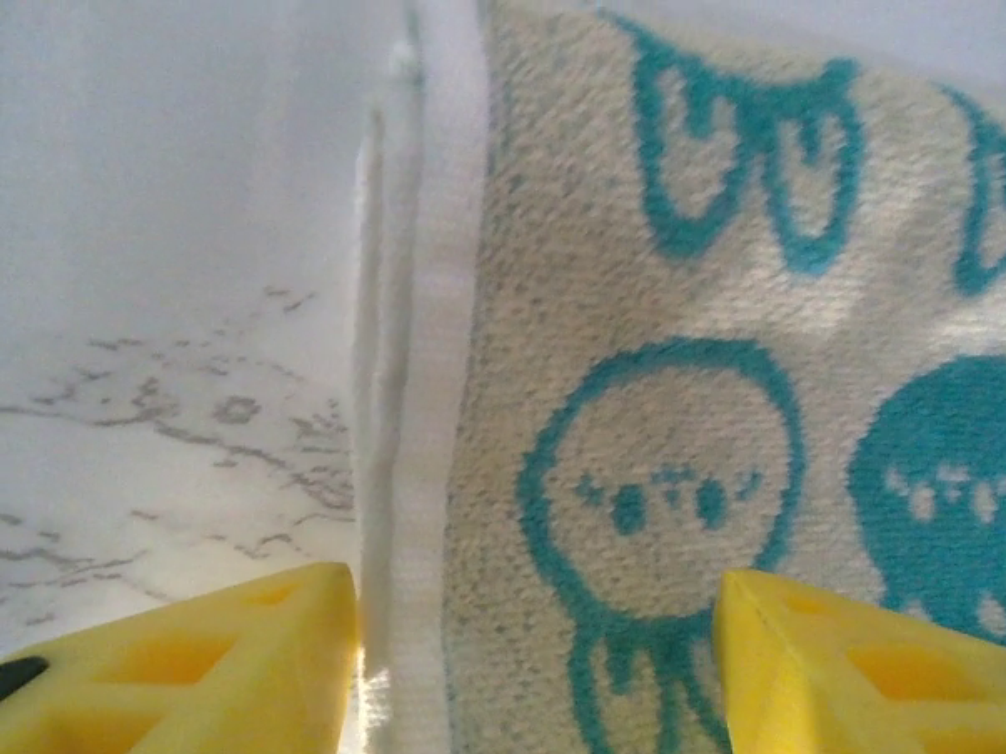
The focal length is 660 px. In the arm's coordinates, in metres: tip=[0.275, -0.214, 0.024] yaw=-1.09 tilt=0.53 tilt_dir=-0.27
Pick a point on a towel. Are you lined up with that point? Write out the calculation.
Towel: at (713, 301)
Where the gripper would land: (518, 578)
Offset right in the image ≈ 0.034 m
Offset up in the image ≈ 0.044 m
Image right, in the arm's axes = (cos(yaw), sin(yaw)) = (cos(-1.09), sin(-1.09)) = (0.462, -0.887)
Image up, in the arm's axes = (-sin(yaw), cos(yaw)) = (0.887, 0.462)
Move = offset right × image right + offset up × image up = 0.034 × (0.462, -0.887) + 0.044 × (0.887, 0.462) = (0.055, -0.010) m
Goal = tip + move = (0.275, -0.214) + (0.055, -0.010) = (0.330, -0.224) m
Length of the move = √(0.055² + (-0.010)²) = 0.056 m
Lined up (within 0.02 m)? 0.056 ≥ 0.02, so no
